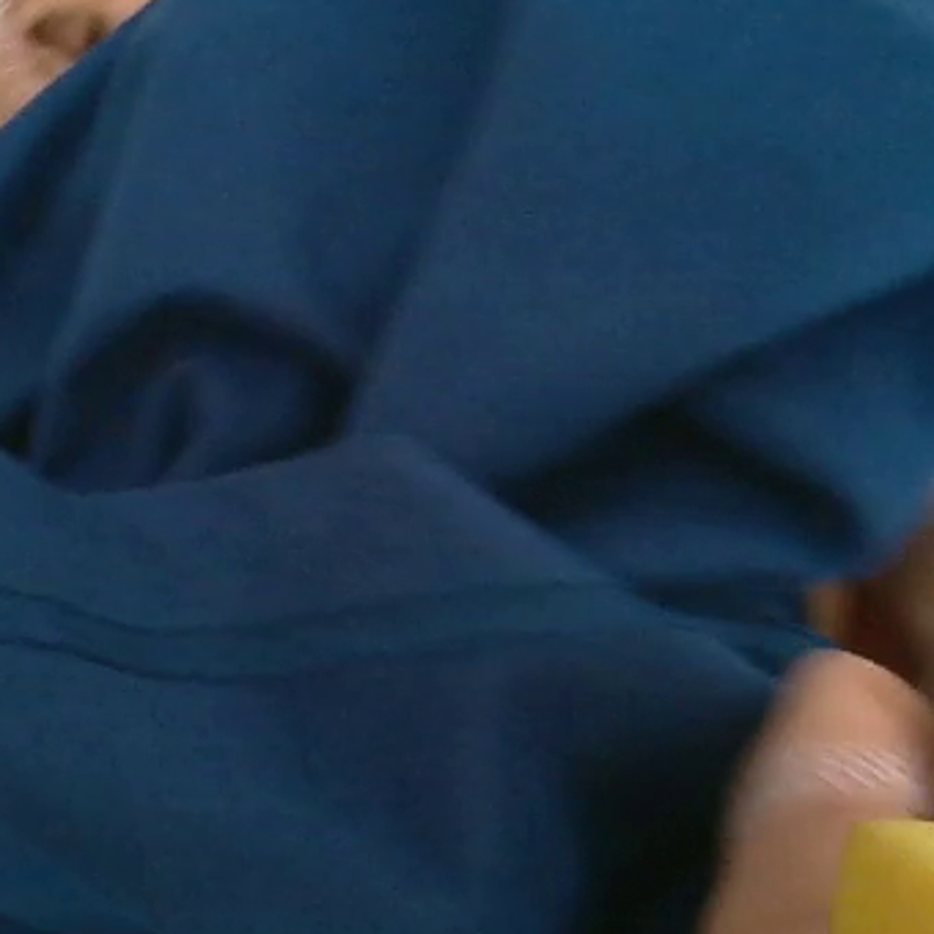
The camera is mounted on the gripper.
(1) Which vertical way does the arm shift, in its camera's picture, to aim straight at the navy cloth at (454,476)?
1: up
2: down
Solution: 1
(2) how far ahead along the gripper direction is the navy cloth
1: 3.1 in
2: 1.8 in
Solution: 2
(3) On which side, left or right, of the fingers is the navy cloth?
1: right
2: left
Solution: 1
